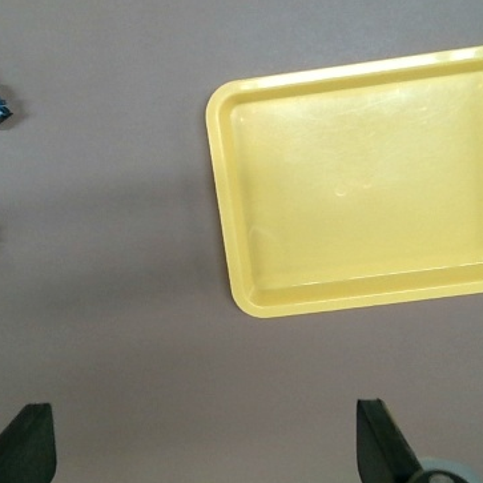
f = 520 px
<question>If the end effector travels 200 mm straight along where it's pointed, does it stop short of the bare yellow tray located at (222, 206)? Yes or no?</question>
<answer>Yes</answer>
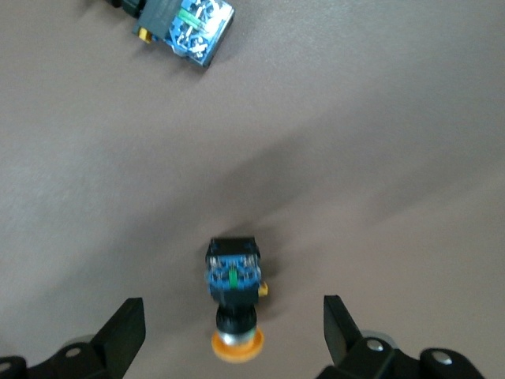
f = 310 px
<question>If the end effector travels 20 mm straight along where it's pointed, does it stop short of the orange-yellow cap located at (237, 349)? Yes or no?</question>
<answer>Yes</answer>
